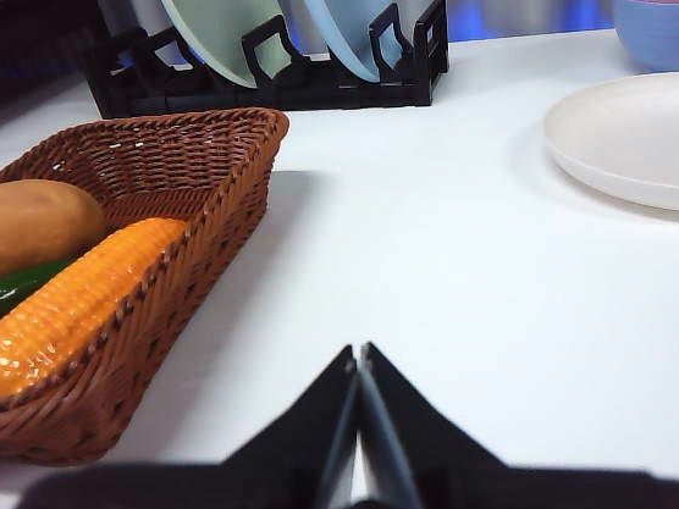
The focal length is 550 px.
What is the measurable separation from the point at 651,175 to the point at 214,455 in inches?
13.03

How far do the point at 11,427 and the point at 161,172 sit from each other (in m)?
0.291

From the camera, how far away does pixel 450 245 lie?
0.352m

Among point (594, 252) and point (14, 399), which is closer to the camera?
point (14, 399)

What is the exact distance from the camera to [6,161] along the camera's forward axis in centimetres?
63.3

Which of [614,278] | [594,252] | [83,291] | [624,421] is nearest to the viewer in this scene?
[624,421]

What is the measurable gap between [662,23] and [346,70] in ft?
0.988

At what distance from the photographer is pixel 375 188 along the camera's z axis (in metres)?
0.437

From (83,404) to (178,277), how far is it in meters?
0.074

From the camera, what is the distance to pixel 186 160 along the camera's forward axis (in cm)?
44.7

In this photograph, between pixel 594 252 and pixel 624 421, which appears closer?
pixel 624 421

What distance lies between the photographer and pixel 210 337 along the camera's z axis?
0.315 meters

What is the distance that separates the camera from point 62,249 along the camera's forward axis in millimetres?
337

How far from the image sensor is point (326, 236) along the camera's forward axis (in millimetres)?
389

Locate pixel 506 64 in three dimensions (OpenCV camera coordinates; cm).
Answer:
(19.7, -22.5, 64.3)

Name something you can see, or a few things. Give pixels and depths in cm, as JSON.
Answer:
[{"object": "green cucumber", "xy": [4, 296], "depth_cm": 30.5}, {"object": "tan potato", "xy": [27, 223], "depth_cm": 32.3}, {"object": "orange-yellow corn", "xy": [76, 304], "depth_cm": 26.0}]

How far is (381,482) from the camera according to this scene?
99 mm

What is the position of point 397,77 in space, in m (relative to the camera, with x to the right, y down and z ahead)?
(0.062, -0.189, 0.584)
